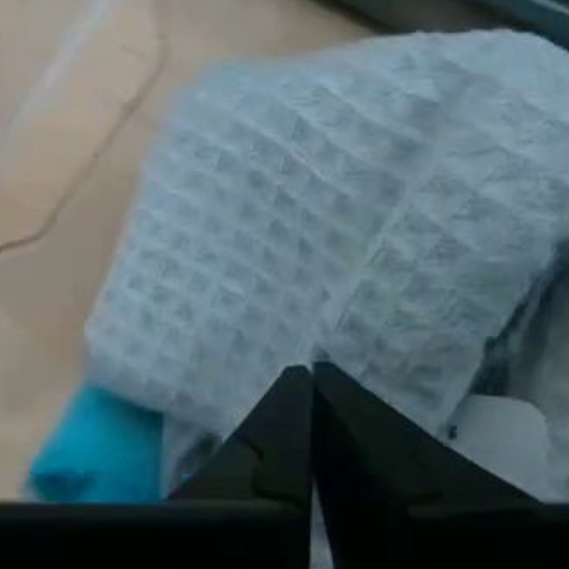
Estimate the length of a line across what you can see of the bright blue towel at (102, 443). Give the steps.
True span ~ 2.8 cm
Edges: (45, 443), (161, 443)
Span in pixels = 161 - 45 = 116 px
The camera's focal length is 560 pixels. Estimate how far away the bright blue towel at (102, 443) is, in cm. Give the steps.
Depth = focal length * true span / span in pixels = 560 * 2.8 / 116 = 13.5 cm
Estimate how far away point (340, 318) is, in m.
0.110
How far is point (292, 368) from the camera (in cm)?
10.4
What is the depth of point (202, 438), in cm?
12.7
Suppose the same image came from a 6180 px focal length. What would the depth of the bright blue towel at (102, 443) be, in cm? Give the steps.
Depth = focal length * true span / span in pixels = 6180 * 2.8 / 116 = 149.2 cm
